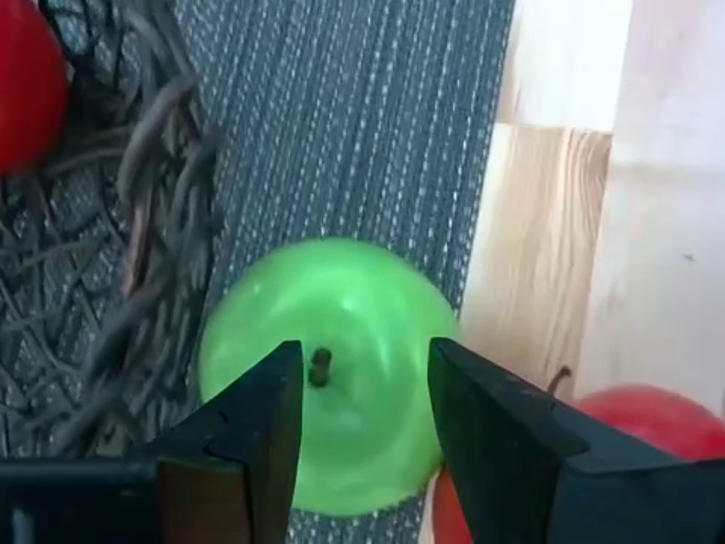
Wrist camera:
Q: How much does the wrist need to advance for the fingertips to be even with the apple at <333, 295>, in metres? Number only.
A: 0.025
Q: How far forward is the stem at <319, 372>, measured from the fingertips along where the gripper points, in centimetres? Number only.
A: 1.3
